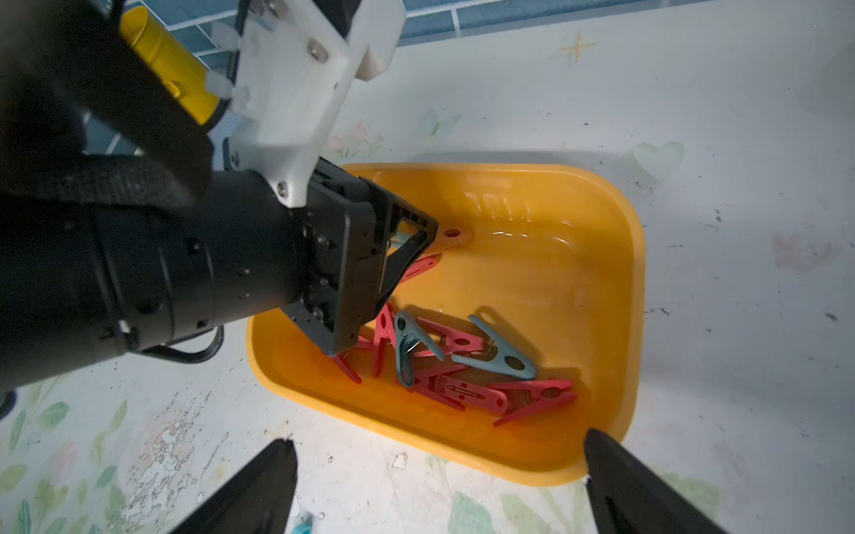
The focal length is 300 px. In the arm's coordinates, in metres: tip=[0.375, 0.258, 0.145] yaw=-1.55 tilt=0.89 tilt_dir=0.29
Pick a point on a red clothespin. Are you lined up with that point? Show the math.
Red clothespin: pixel (476, 395)
Spot straight below the gripper: (484, 428)
Error right in the picture ≈ -0.007 m
Error up in the picture ≈ 0.018 m
Picture right, in the arm's axes = (cos(yaw), sin(yaw)) = (cos(-1.55), sin(-1.55)) = (0.021, -1.000)
Picture up, in the arm's axes = (-sin(yaw), cos(yaw)) = (1.000, 0.021)
Move = error right * picture right + error up * picture up = -0.007 * (0.021, -1.000) + 0.018 * (1.000, 0.021) = (0.018, 0.007) m
Goal = tip + move = (0.375, 0.258) + (0.018, 0.007) = (0.393, 0.265) m
Distance to move = sqrt(0.018^2 + 0.007^2) = 0.019 m
Lined up (within 0.02 m)? 0.019 < 0.02, so yes
